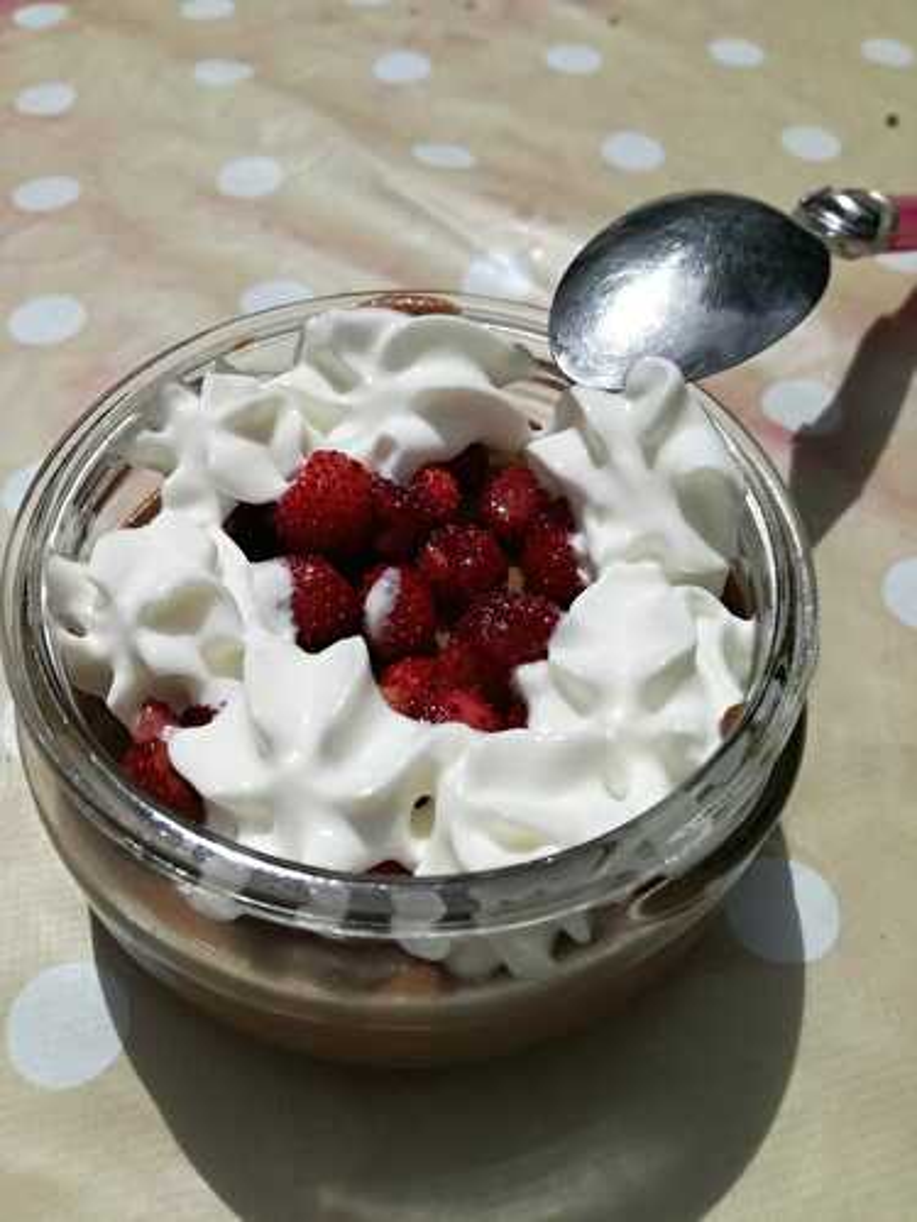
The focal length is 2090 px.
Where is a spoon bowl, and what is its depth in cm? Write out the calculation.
Location: (685, 287)
Opposite edges: (551, 328), (822, 245)
Apparent span = sqrt((822 - 551)^2 + (328 - 245)^2) = 283 px
Real span ≈ 4.1 cm
Depth = focal length * real span / apparent span = 2090 * 4.1 / 283 = 30.3 cm
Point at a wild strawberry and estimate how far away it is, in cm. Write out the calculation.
Location: (326, 507)
Opposite edges: (304, 551), (350, 458)
Apparent span = sqrt((350 - 304)^2 + (551 - 458)^2) = 104 px
Real span ≈ 1.3 cm
Depth = focal length * real span / apparent span = 2090 * 1.3 / 104 = 26.1 cm
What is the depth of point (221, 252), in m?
0.355
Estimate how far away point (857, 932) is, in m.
0.263
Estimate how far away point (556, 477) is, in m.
0.268
